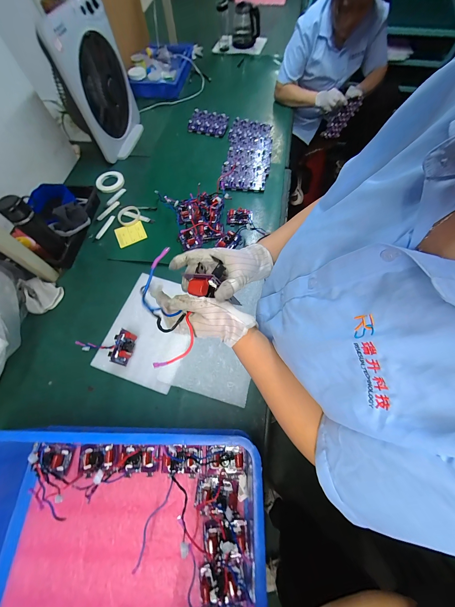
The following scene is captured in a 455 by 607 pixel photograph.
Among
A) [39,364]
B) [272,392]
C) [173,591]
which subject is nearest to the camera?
[272,392]

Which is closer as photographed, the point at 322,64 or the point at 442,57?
the point at 322,64

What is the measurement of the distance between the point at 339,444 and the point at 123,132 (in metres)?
1.458

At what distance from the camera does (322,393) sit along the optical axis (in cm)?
25.1

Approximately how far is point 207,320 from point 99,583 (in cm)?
65.9

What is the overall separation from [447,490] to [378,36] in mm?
1781

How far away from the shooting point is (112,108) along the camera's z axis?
1.021 metres

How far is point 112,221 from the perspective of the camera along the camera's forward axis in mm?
934

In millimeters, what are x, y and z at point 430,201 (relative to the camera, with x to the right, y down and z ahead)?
(149, -75, 169)

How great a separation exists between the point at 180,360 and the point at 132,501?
1.143ft

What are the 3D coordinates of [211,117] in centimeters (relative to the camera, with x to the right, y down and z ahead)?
(-8.1, -93.1, 115.2)

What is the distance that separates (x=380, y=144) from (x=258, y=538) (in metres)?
0.589

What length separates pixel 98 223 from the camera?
0.946 metres

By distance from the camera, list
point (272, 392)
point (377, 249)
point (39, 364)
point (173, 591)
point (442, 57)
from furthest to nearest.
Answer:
point (442, 57) → point (39, 364) → point (173, 591) → point (272, 392) → point (377, 249)

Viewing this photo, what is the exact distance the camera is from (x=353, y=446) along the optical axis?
229 mm

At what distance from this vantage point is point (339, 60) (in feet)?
3.612

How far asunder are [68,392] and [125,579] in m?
0.456

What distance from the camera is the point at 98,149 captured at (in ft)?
3.598

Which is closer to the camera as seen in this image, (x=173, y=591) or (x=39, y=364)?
(x=173, y=591)

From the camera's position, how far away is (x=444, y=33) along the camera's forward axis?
1355 millimetres

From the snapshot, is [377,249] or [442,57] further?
[442,57]

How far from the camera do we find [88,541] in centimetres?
52.9

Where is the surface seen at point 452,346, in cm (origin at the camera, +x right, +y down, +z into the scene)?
(15.0, 2.9, 15.4)
